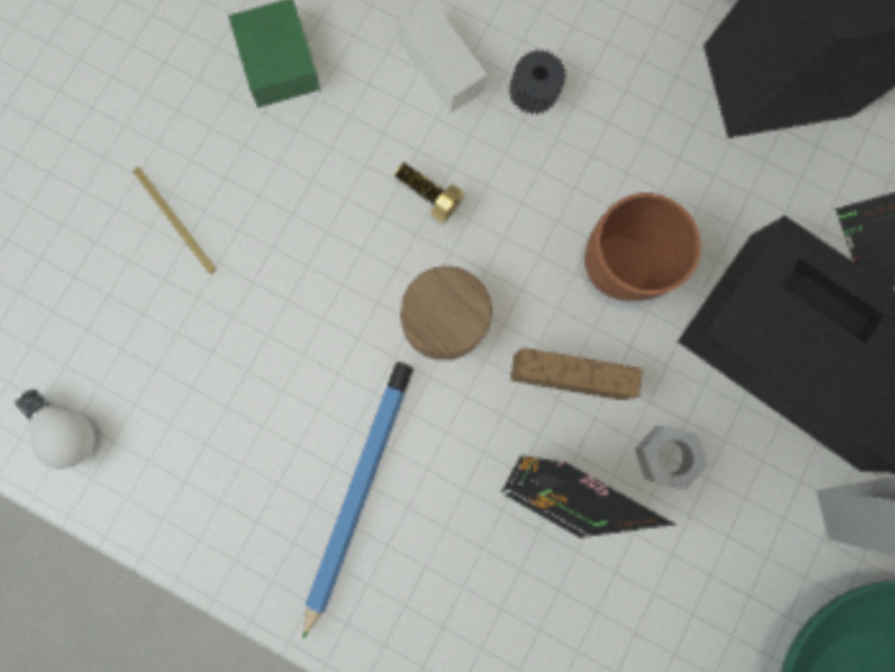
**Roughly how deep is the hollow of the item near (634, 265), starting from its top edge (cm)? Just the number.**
4.1

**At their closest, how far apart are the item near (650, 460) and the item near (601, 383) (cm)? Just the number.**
1.9

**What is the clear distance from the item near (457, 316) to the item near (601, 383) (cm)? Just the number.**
1.7

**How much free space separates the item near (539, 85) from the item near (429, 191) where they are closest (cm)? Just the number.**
5.5

